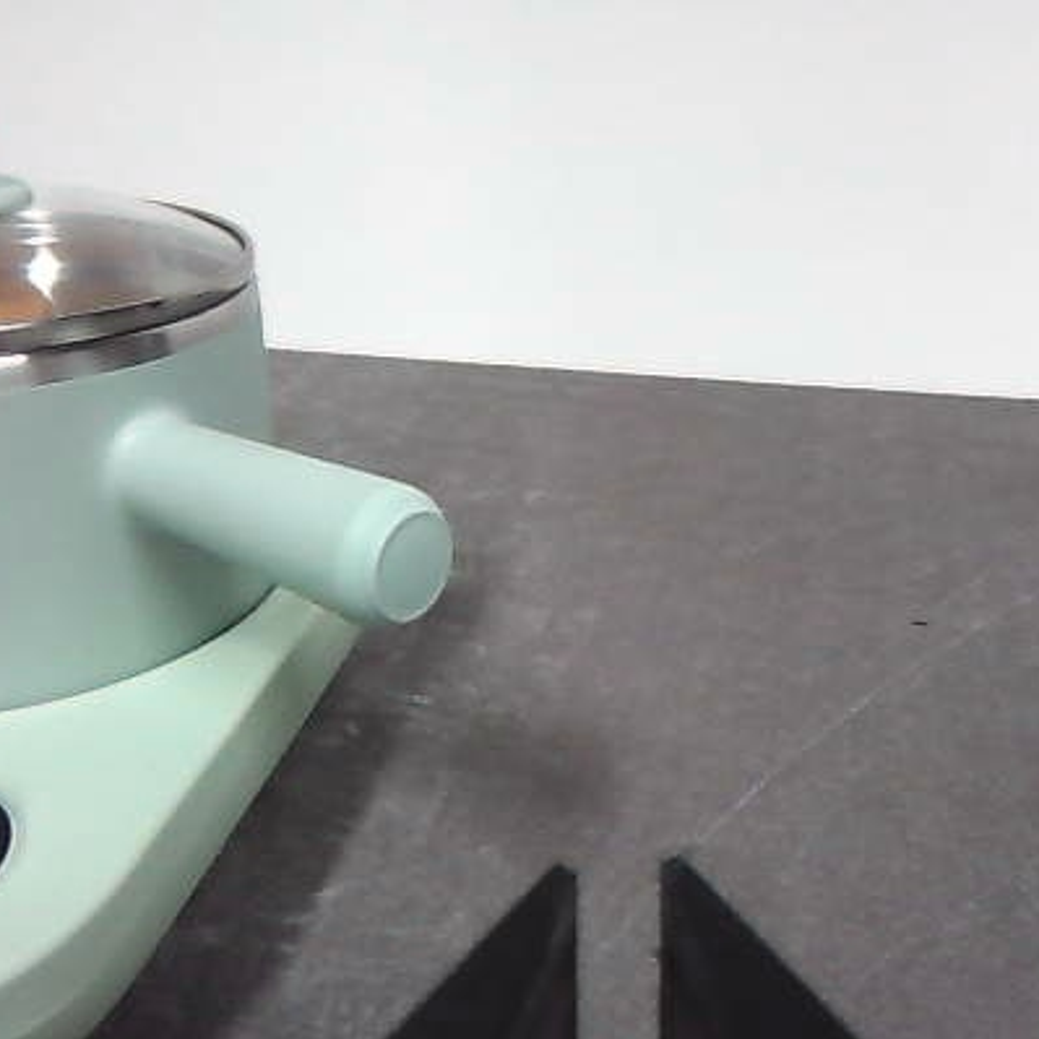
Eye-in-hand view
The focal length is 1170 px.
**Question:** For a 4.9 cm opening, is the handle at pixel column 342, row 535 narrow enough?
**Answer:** Yes.

